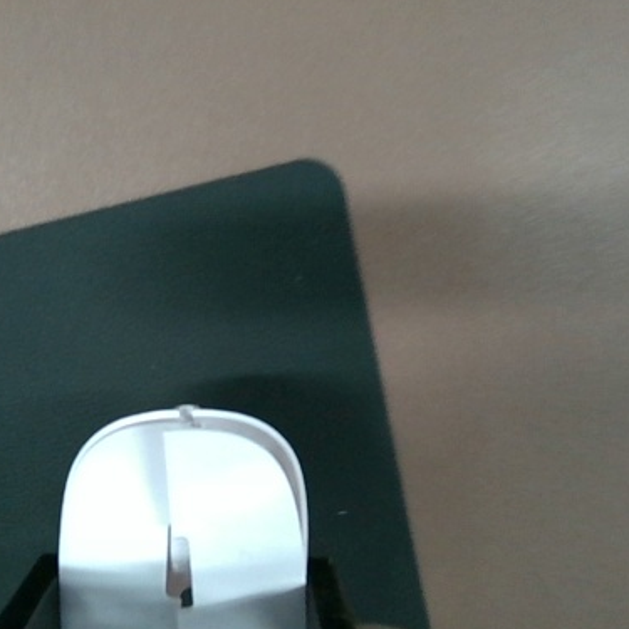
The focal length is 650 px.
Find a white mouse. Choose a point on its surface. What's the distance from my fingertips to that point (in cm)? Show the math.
Where the fingertips would meet: pixel (184, 610), depth ≈ 16.4 cm
White mouse: pixel (183, 525), depth ≈ 13.4 cm
Forward = object depth - fingertip depth = 13.4 - 16.4 = -3.0 cm
Right of the fingertips ≈ 0.2 cm
Down from the fingertips ≈ -2.9 cm
Total distance = √(forward² + right² + down²) = √((-3.0)² + 0.2² + (-2.9)²) = 4.2 cm
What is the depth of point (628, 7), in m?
0.179
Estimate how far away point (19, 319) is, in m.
0.193
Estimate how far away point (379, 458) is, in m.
0.201
